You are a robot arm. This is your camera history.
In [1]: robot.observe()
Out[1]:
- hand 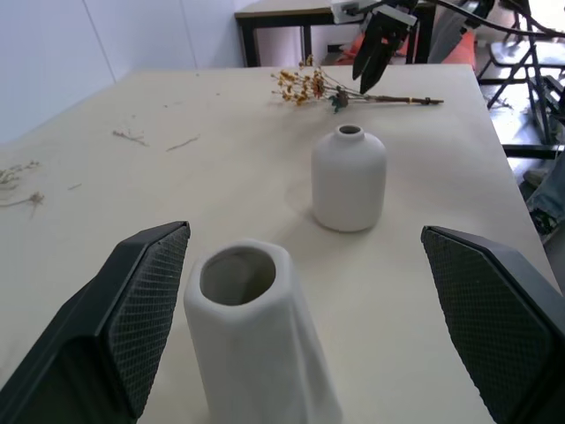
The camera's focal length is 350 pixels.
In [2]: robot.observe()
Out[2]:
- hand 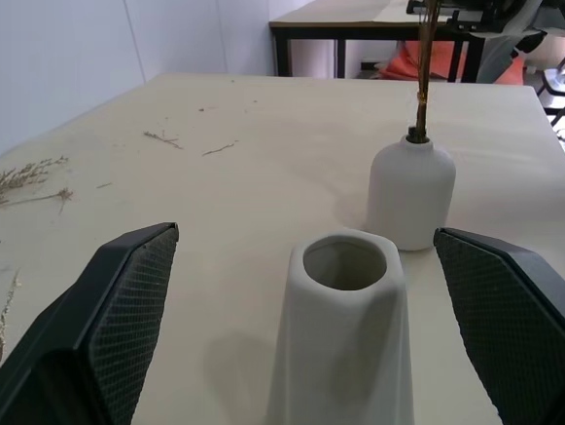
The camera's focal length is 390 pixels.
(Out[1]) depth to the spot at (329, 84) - 63.3 cm
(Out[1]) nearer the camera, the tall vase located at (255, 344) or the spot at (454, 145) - the tall vase located at (255, 344)
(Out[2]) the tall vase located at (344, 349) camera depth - 11.8 cm
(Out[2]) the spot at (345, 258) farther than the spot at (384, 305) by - 2.7 cm
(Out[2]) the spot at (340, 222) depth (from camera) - 35.4 cm
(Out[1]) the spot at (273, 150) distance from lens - 45.8 cm
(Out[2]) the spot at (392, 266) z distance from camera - 12.5 cm
